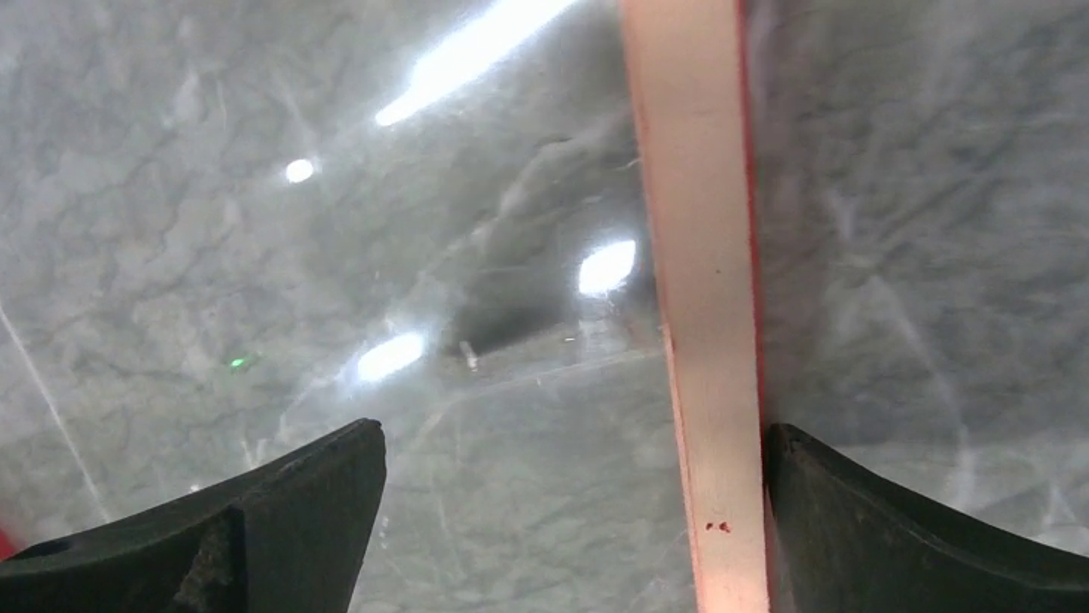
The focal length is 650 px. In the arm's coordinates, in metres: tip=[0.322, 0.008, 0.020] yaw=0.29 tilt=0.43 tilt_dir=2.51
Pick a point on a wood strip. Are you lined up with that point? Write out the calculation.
Wood strip: at (683, 36)
Where the gripper would land: (588, 404)
Error right in the picture: about 0.020 m
Error up in the picture: about 0.083 m
Picture right, in the arm's axes = (cos(yaw), sin(yaw)) = (cos(0.29), sin(0.29)) = (0.958, 0.286)
Picture up, in the arm's axes = (-sin(yaw), cos(yaw)) = (-0.286, 0.958)
Move = error right * picture right + error up * picture up = 0.020 * (0.958, 0.286) + 0.083 * (-0.286, 0.958) = (-0.005, 0.085) m
Target = tip + move = (0.322, 0.008) + (-0.005, 0.085) = (0.317, 0.093) m
Length of the move = sqrt((-0.005)^2 + 0.085^2) = 0.085 m
Lined up (within 0.02 m)? 0.085 >= 0.02, so no
